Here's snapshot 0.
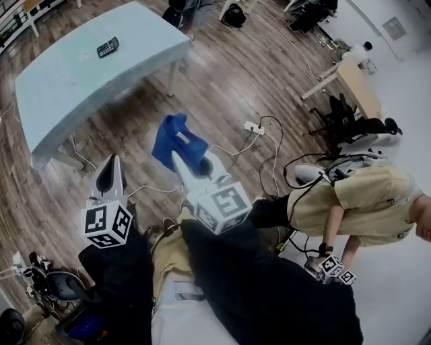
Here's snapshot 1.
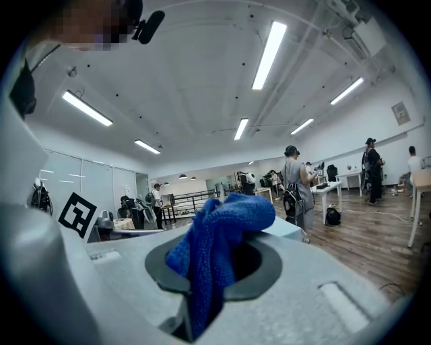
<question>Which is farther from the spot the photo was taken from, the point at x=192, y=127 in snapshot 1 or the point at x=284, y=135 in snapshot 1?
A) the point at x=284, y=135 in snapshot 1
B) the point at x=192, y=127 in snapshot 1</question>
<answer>A) the point at x=284, y=135 in snapshot 1</answer>
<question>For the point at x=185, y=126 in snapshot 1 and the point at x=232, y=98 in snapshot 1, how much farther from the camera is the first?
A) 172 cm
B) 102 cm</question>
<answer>B) 102 cm</answer>
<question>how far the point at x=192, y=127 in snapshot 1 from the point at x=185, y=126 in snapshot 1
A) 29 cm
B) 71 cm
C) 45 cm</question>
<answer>A) 29 cm</answer>
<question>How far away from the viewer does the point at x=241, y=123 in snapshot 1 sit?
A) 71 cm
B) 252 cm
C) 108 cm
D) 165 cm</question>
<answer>B) 252 cm</answer>
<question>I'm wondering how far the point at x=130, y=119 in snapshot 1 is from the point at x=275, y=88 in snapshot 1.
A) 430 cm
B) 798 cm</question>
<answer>A) 430 cm</answer>
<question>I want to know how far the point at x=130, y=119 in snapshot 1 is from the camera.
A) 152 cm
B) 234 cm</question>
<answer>B) 234 cm</answer>
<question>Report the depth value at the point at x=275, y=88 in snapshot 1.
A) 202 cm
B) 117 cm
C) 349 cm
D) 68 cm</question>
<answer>A) 202 cm</answer>
